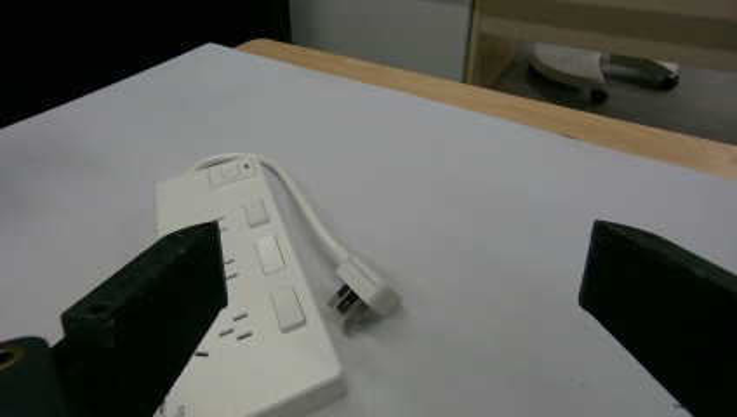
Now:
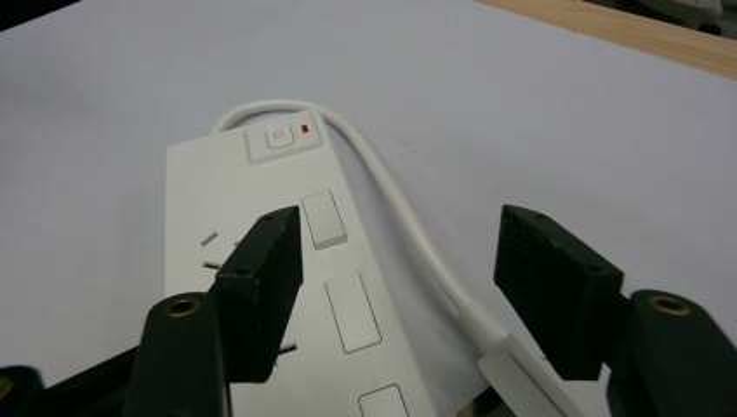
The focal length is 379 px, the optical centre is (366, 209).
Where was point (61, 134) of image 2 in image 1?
[75, 185]
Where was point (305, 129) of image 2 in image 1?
[246, 166]
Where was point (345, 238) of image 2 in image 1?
[268, 221]
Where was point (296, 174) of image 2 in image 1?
[240, 191]
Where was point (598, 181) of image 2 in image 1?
[433, 186]
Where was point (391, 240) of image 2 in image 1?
[302, 228]
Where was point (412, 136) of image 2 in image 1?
[320, 169]
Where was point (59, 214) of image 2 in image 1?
[79, 233]
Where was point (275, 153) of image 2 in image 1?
[227, 181]
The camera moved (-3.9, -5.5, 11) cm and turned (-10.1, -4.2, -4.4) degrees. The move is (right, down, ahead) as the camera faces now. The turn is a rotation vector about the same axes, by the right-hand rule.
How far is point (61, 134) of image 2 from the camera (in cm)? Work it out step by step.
In image 1: (75, 185)
Lens distortion: small
Without the rotation = (75, 185) rotated by (10.1, 4.2, 4.4) degrees = (114, 98)
Disparity in x = 114 − 61 = 53 px
Pixels from centre = 114 − 366 = -252 px
Depth = (focal length × move right − pixels from centre × move ahead) / disparity = (379 × (-3.9) − (-252) × 11) / 53 = (-1478.1 − (-2772)) / 53 = 1293.9 / 53 = 24.4 cm
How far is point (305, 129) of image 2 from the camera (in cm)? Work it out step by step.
In image 1: (246, 166)
Lens distortion: small
Without the rotation = (246, 166) rotated by (10.1, 4.2, 4.4) degrees = (278, 90)
Disparity in y = 90 − 129 = -39 px
Pixels from centre = 90 − 209 = -119 px
Depth = (focal length × move down − pixels from centre × move ahead) / disparity = (379 × (-5.5) − (-119) × 11) / (-39) = (-2084.5 − (-1309)) / (-39) = -775.5 / (-39) = 19.9 cm
